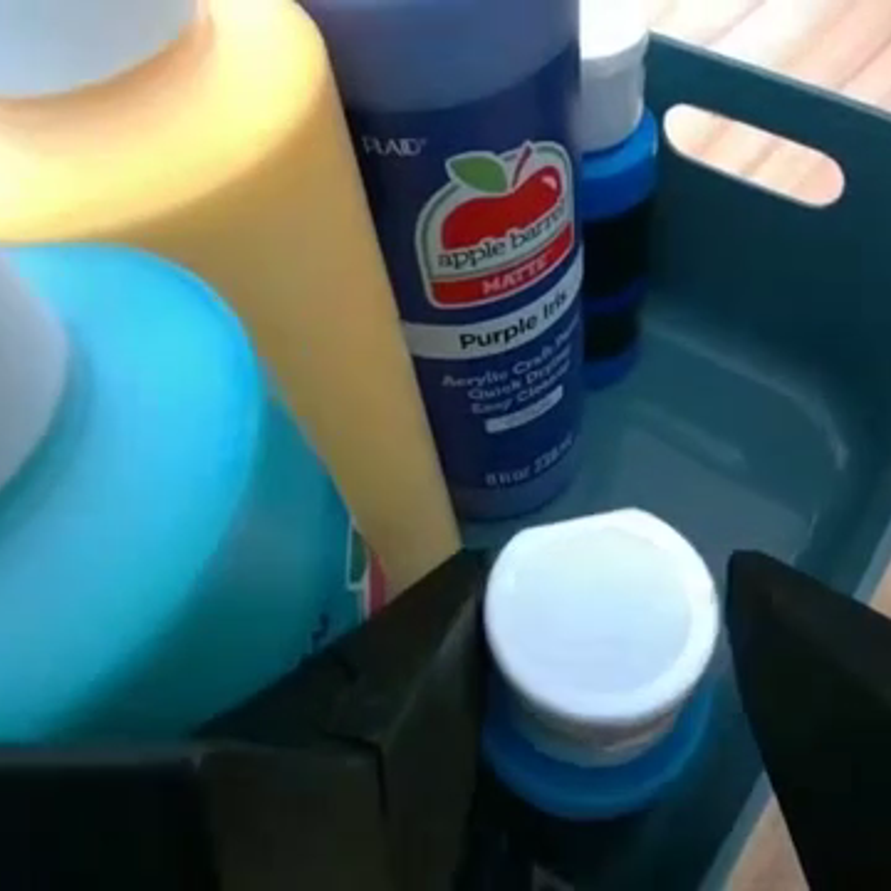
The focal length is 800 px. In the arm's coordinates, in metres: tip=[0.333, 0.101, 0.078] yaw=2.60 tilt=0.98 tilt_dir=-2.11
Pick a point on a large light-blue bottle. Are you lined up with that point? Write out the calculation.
Large light-blue bottle: at (16, 518)
Going straight down, the gripper lands at: (615, 592)
Error right in the image ≈ -0.044 m
Error up in the image ≈ -0.023 m (as if seen from straight overhead; perspective puts the point's pixel above the landing spot)
Image right, in the arm's axes = (cos(yaw), sin(yaw)) = (cos(2.60), sin(2.60)) = (-0.857, 0.516)
Image up, in the arm's axes = (-sin(yaw), cos(yaw)) = (-0.516, -0.857)
Move = error right × image right + error up × image up = -0.044 × (-0.857, 0.516) + (-0.023) × (-0.516, -0.857) = (0.050, -0.003) m
Goal = tip + move = (0.333, 0.101) + (0.050, -0.003) = (0.383, 0.098) m
Length of the move = √(0.050² + (-0.003)²) = 0.050 m
Lined up (within 0.02 m)? 0.050 ≥ 0.02, so no
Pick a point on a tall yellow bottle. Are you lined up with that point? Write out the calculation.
Tall yellow bottle: at (179, 201)
Going straight down, the gripper lands at: (615, 592)
Error right in the image ≈ -0.044 m
Error up in the image ≈ 0.015 m
Image right, in the arm's axes = (cos(yaw), sin(yaw)) = (cos(2.60), sin(2.60)) = (-0.857, 0.516)
Image up, in the arm's axes = (-sin(yaw), cos(yaw)) = (-0.516, -0.857)
Move = error right × image right + error up × image up = -0.044 × (-0.857, 0.516) + 0.015 × (-0.516, -0.857) = (0.030, -0.036) m
Goal = tip + move = (0.333, 0.101) + (0.030, -0.036) = (0.363, 0.065) m
Length of the move = √(0.030² + (-0.036)²) = 0.047 m
Lined up (within 0.02 m)? 0.047 ≥ 0.02, so no
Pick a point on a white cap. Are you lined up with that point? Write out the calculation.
White cap: at (595, 649)
Going straight down, the gripper lands at: (615, 592)
Error right in the image ≈ -0.005 m
Error up in the image ≈ -0.016 m
Image right, in the arm's axes = (cos(yaw), sin(yaw)) = (cos(2.60), sin(2.60)) = (-0.857, 0.516)
Image up, in the arm's axes = (-sin(yaw), cos(yaw)) = (-0.516, -0.857)
Move = error right × image right + error up × image up = -0.005 × (-0.857, 0.516) + (-0.016) × (-0.516, -0.857) = (0.013, 0.011) m
Goal = tip + move = (0.333, 0.101) + (0.013, 0.011) = (0.346, 0.112) m
Length of the move = √(0.013² + 0.011²) = 0.017 m
Lined up (within 0.02 m)? 0.017 < 0.02, so yes
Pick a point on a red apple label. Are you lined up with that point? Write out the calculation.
Red apple label: at (483, 248)
Going straight down, the gripper lands at: (615, 592)
Error right in the image ≈ -0.019 m
Error up in the image ≈ 0.054 m
Image right, in the arm's axes = (cos(yaw), sin(yaw)) = (cos(2.60), sin(2.60)) = (-0.857, 0.516)
Image up, in the arm's axes = (-sin(yaw), cos(yaw)) = (-0.516, -0.857)
Move = error right × image right + error up × image up = -0.019 × (-0.857, 0.516) + 0.054 × (-0.516, -0.857) = (-0.012, -0.056) m
Goal = tip + move = (0.333, 0.101) + (-0.012, -0.056) = (0.321, 0.045) m
Length of the move = √((-0.012)² + (-0.056)²) = 0.057 m
Lined up (within 0.02 m)? 0.057 ≥ 0.02, so no
